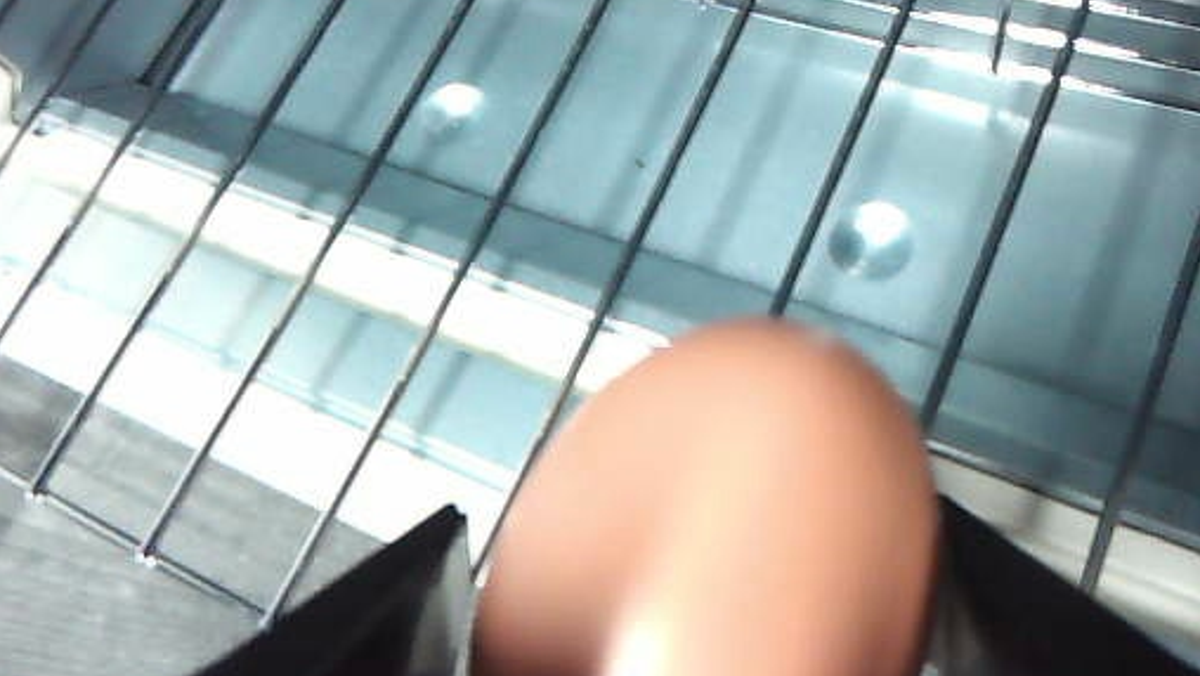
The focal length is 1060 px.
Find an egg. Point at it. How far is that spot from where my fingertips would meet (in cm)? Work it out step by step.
Where the fingertips would meet: at (700, 533), depth ≈ 12.3 cm
Egg: at (702, 622), depth ≈ 9.1 cm
Forward = object depth - fingertip depth = 9.1 - 12.3 = -3.2 cm
Right of the fingertips ≈ 0.0 cm
Down from the fingertips ≈ 0.0 cm
Total distance = √(forward² + right² + down²) = √((-3.2)² + 0.0² + 0.0²) = 3.2 cm
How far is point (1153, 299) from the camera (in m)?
0.200
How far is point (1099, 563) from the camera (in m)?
0.156
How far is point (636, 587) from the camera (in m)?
0.093
